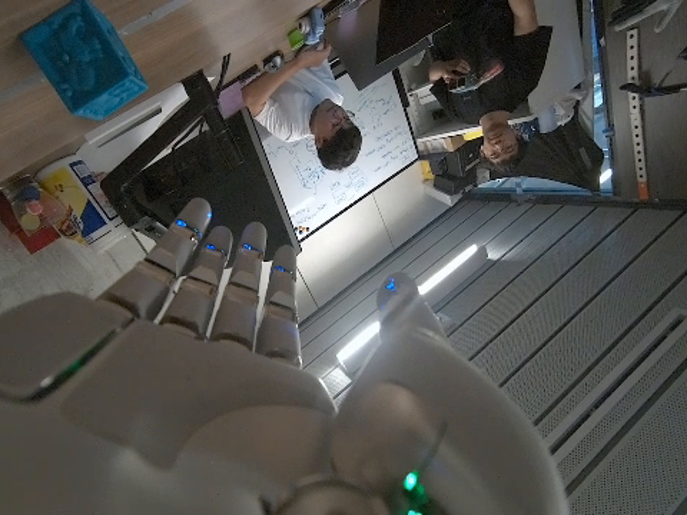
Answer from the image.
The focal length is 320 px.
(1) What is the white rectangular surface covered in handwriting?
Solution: A whiteboard
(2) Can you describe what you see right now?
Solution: I see a pale robotic hand with blue lights on its fingertips in front of an upside-down view of a workspace, with two people, a whiteboard with writing and a slatted ceiling.
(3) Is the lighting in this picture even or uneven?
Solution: It is uneven, with bright ceiling lights and much dimmer areas elsewhere.
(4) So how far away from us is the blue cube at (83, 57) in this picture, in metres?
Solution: 0.2 meters
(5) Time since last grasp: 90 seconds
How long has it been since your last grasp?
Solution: It has been 90 seconds since my last grasp.
